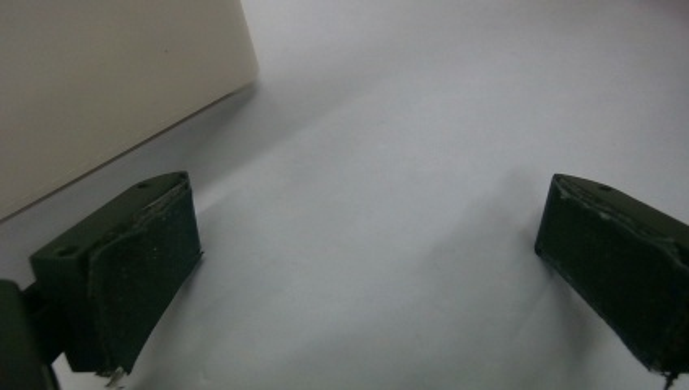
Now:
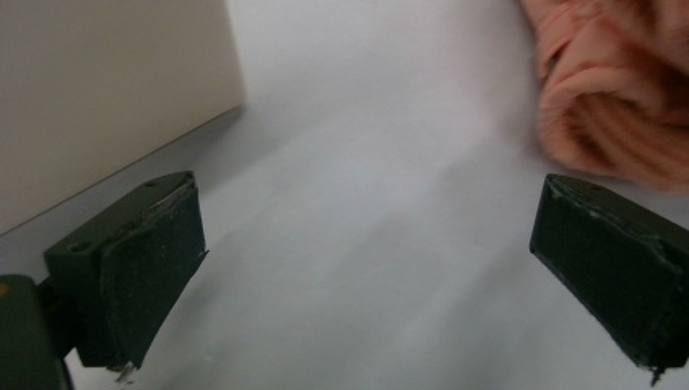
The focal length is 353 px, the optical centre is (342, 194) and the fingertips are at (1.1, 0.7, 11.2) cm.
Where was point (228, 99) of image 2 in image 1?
[237, 76]
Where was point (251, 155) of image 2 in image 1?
[264, 140]
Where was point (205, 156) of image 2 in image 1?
[212, 142]
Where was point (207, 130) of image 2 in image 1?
[215, 112]
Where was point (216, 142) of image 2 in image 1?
[225, 125]
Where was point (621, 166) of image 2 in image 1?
out of view
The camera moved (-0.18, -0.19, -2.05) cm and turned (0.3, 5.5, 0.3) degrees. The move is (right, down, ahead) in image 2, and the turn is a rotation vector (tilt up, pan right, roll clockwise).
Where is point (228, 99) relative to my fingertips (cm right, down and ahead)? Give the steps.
Same point in image 1: (237, 76)
Lens distortion: small
With the camera's turn undone = (237, 76) rotated by (-0.3, -5.5, -0.3) degrees = (198, 75)
Shift in x = 198 − 228 = -30 px
Pixels from centre = 198 − 342 = -144 px
Depth = (focal length × move right − pixels from centre × move ahead) / shift = (353 × (-0.18) − (-144) × (-2.05)) / (-30) = (-63.54 − 295.2) / (-30) = -358.74 / (-30) = 12.0 cm
Right of the camera = (x − centre x) × depth / focal length = (228 − 342) × 12.0 / 353 = -3.9 cm
Down from the camera = (y − centre y) × depth / focal length = (99 − 194) × 12.0 / 353 = -3.2 cm
From the fingertips = (right, down, depth) − fingertips = (-3.9, -3.2, 12.0) − (1.1, 0.7, 11.2) = (-5.0, -3.9, 0.8) cm
Between the fingers? no
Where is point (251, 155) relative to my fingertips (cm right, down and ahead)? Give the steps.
Same point in image 1: (264, 140)
Lens distortion: small
With the camera's turn undone = (264, 140) rotated by (-0.3, -5.5, -0.3) degrees = (227, 141)
Shift in x = 227 − 251 = -24 px
Pixels from centre = 227 − 342 = -115 px
Depth = (focal length × move right − pixels from centre × move ahead) / shift = (353 × (-0.18) − (-115) × (-2.05)) / (-24) = (-63.54 − 235.75) / (-24) = -299.29 / (-24) = 12.5 cm
Right of the camera = (x − centre x) × depth / focal length = (251 − 342) × 12.5 / 353 = -3.2 cm
Down from the camera = (y − centre y) × depth / focal length = (155 − 194) × 12.5 / 353 = -1.4 cm
From the fingertips = (right, down, depth) − fingertips = (-3.2, -1.4, 12.5) − (1.1, 0.7, 11.2) = (-4.3, -2.1, 1.3) cm
Between the fingers? no
